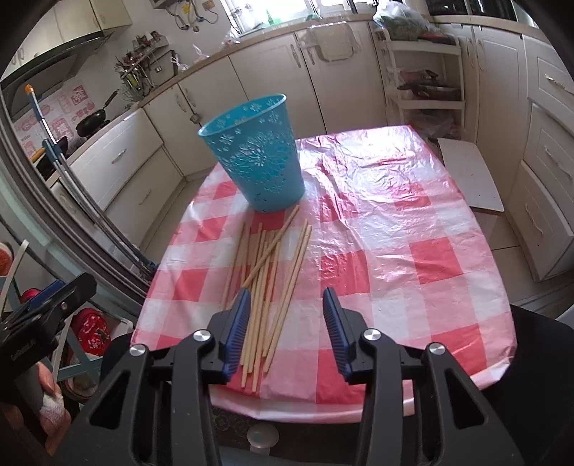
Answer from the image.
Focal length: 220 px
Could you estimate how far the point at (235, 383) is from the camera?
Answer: It's 18.9 centimetres away.
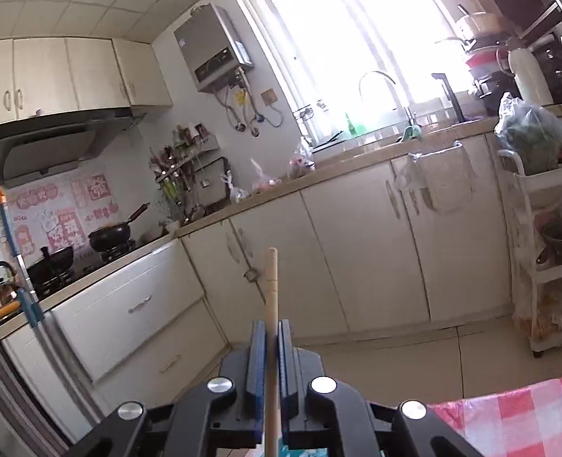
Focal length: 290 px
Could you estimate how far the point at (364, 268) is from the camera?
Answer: It's 110.3 centimetres away.
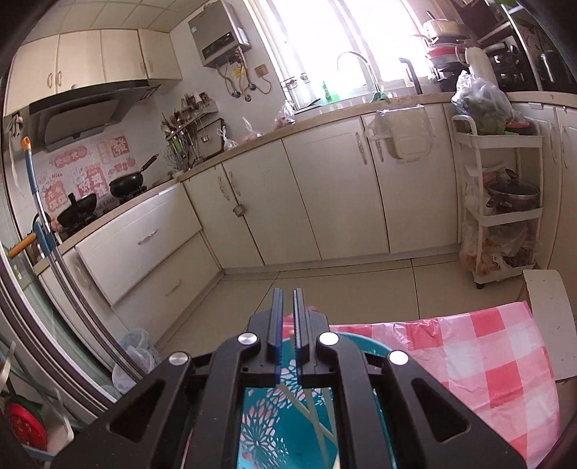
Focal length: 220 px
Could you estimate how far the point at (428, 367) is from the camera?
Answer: It's 21.4 centimetres away.
